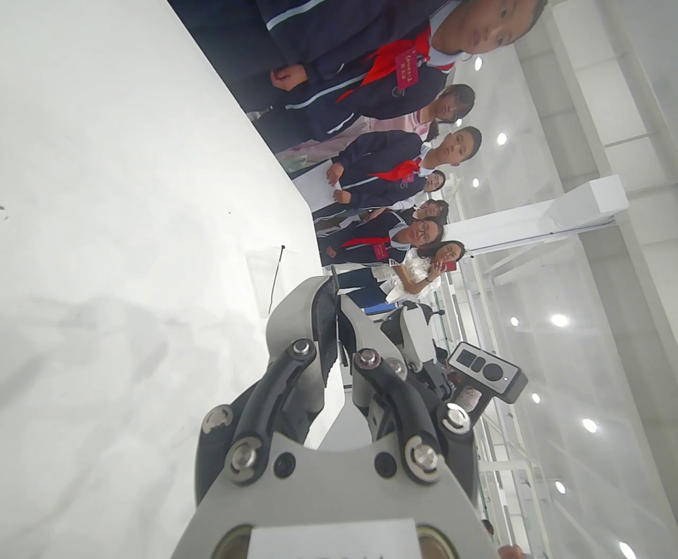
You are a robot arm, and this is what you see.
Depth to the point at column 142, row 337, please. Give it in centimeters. 16.8
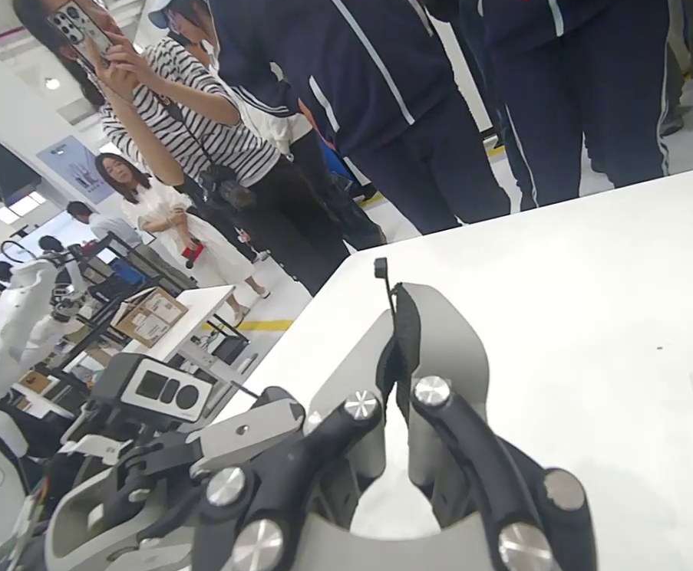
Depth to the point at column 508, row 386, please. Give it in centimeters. 26.4
